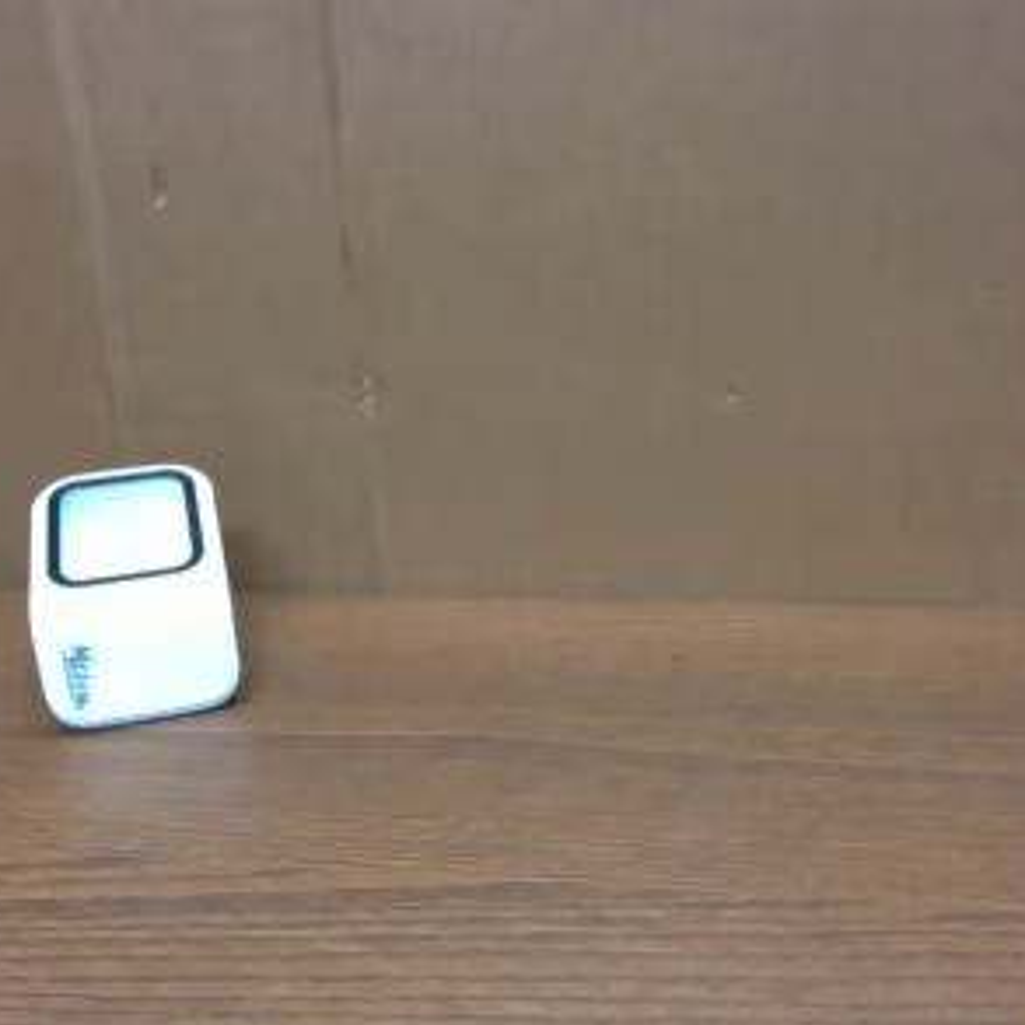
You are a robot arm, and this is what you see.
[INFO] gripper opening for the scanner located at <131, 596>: 9.1 cm.
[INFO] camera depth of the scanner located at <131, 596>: 52.0 cm.
